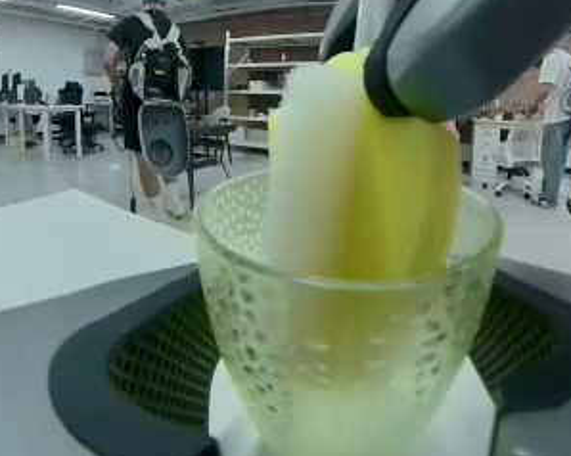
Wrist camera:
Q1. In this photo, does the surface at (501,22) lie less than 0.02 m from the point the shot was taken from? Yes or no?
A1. no

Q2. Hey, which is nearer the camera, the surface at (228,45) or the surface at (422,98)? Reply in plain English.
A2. The nearer to the camera, of the surface at (228,45) and the surface at (422,98), is the surface at (422,98).

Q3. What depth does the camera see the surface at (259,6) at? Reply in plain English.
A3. The photo places the surface at (259,6) at a depth of 3.7 m.

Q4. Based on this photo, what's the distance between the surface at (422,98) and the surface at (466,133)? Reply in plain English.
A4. The vector from the surface at (422,98) to the surface at (466,133) has a length of 4.1 m.

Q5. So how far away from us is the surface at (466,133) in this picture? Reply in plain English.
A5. The camera sees the surface at (466,133) at a depth of 3.2 m.

